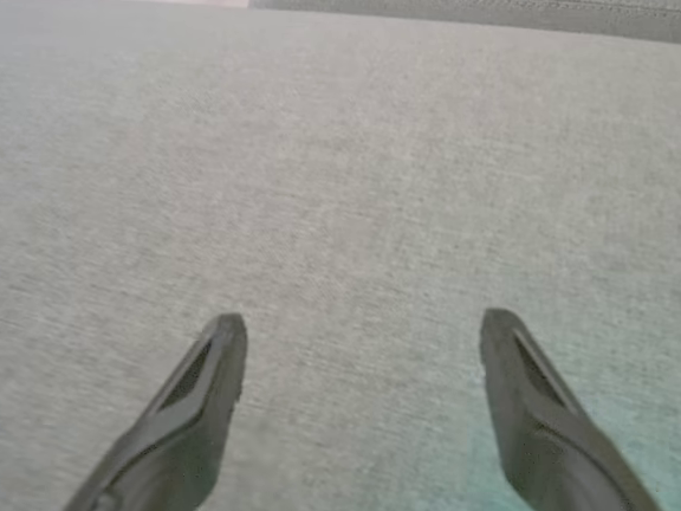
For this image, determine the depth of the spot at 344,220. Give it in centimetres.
16.6 cm
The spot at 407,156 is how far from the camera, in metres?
0.190 m
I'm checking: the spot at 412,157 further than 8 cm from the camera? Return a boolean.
True
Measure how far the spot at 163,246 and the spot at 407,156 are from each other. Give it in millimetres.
82 mm
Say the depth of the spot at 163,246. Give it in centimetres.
16.1 cm
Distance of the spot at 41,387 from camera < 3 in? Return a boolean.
False
